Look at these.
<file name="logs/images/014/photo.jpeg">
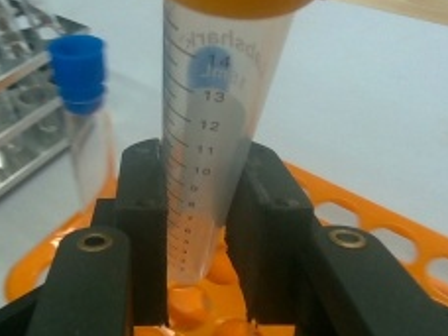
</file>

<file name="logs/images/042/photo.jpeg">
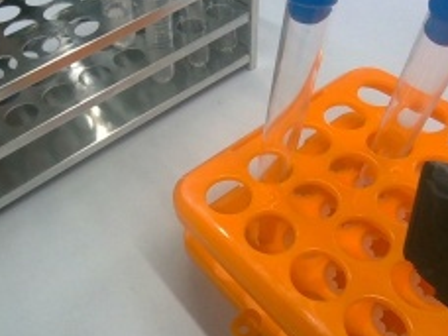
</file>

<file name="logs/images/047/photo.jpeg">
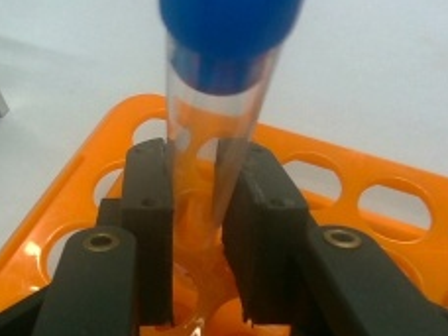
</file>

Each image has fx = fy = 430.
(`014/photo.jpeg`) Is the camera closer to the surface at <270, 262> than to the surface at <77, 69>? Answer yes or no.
yes
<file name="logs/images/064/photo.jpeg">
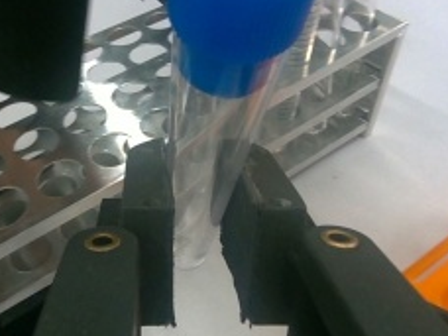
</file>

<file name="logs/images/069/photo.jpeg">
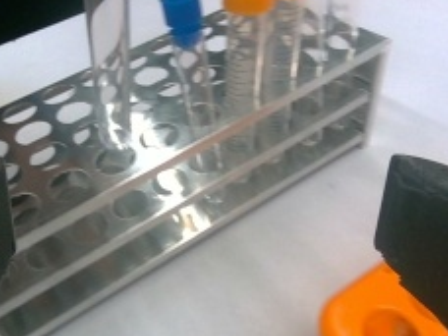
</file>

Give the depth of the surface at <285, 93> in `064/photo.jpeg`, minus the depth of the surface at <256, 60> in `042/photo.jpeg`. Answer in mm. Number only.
-116
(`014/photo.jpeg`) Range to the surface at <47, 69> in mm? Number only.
251
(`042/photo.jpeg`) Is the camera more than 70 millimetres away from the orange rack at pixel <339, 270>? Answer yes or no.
yes
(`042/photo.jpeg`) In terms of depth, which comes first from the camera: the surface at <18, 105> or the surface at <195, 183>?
surface at <195, 183>
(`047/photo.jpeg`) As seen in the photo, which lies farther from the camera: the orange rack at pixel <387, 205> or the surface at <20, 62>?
surface at <20, 62>
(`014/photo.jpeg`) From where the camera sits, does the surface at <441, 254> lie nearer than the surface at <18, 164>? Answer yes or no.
yes
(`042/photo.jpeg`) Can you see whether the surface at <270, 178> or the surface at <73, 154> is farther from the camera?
surface at <73, 154>
